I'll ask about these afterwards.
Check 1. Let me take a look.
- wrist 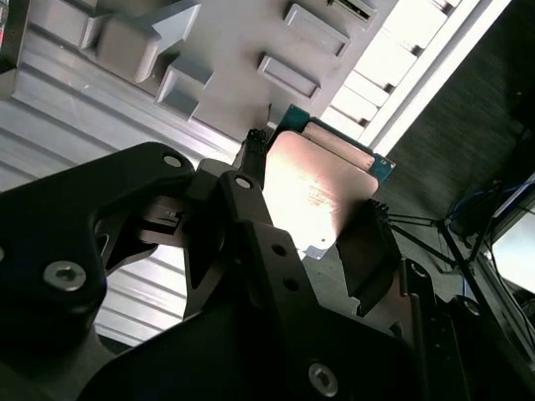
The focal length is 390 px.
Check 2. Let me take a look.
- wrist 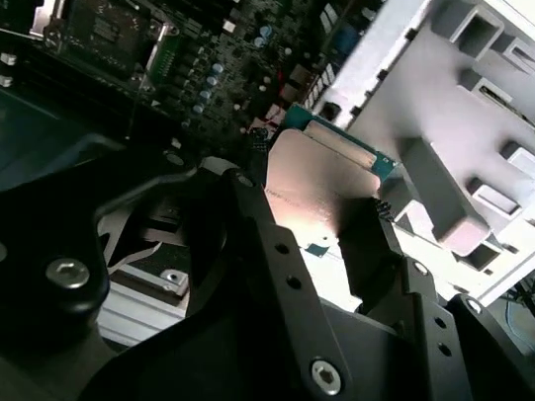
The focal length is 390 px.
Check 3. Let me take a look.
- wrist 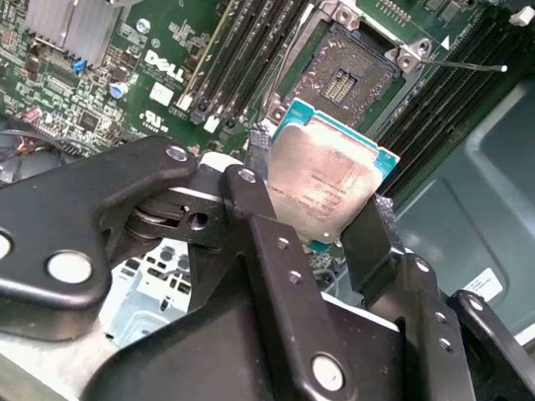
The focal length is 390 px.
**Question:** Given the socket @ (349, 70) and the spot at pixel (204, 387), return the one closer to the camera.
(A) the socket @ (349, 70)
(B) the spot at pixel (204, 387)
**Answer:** (B)

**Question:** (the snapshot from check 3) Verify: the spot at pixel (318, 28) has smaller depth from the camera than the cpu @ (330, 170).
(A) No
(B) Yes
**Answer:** (A)

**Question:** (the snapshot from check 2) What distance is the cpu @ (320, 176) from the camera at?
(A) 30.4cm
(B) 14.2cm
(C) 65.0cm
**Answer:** (B)

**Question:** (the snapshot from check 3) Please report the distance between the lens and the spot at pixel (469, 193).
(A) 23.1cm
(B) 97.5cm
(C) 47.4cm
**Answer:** (A)

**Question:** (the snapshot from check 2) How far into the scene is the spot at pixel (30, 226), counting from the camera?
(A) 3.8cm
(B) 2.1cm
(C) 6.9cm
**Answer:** (C)

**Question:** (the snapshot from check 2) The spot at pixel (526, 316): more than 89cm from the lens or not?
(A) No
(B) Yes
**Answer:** (B)

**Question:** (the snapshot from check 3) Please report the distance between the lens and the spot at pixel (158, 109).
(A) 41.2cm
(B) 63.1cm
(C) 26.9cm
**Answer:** (C)

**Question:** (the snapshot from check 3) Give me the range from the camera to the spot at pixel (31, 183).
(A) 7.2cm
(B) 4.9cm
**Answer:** (A)

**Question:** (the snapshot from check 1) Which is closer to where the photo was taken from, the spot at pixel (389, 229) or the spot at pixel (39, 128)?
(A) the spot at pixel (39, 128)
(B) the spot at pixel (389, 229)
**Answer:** (B)

